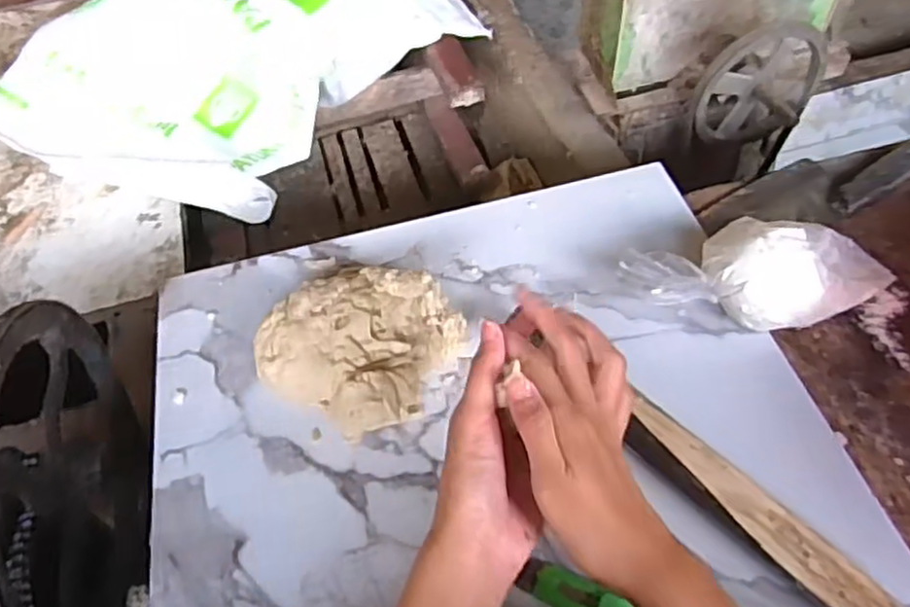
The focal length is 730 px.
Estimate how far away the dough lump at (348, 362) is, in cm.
57.9
